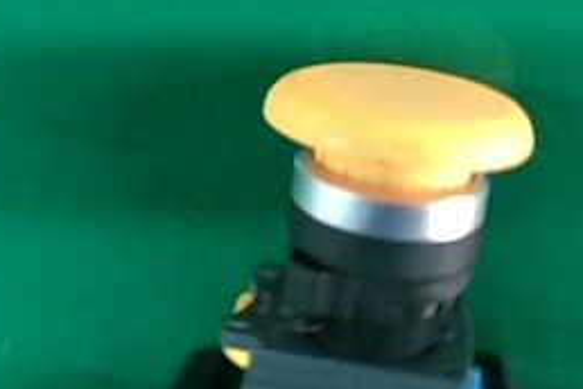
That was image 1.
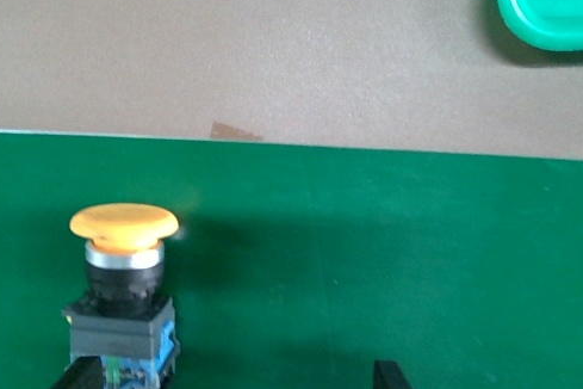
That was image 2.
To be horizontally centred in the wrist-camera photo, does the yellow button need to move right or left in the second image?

right

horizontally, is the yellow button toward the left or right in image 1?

right

